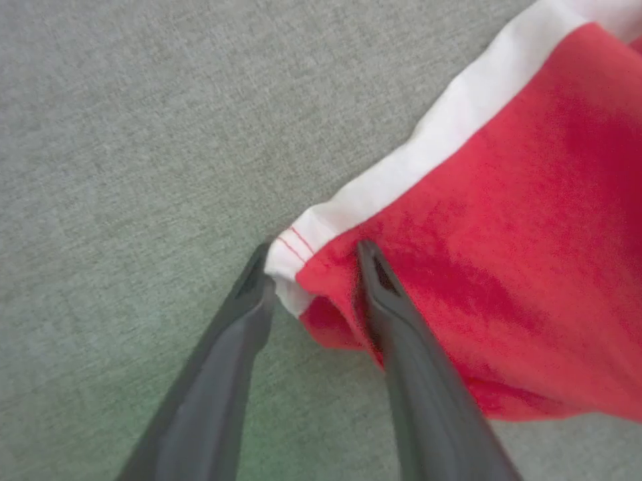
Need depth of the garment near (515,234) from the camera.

4.1 inches

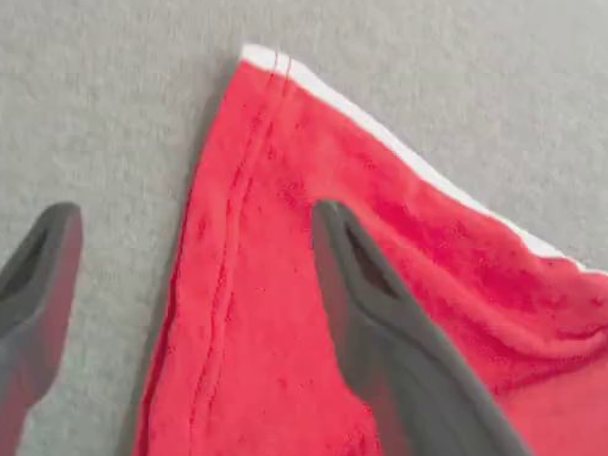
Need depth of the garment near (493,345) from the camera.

9.7 inches

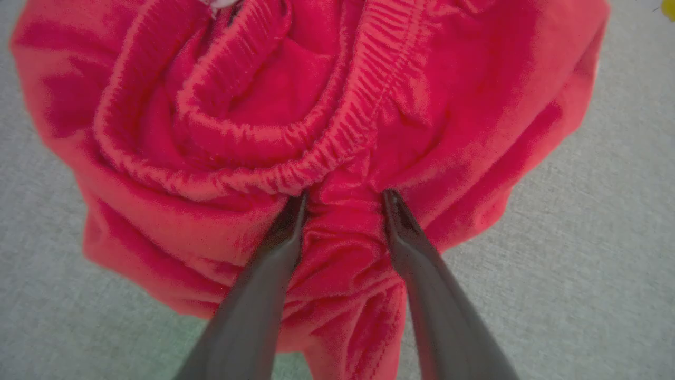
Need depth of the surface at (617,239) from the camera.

4.5 inches

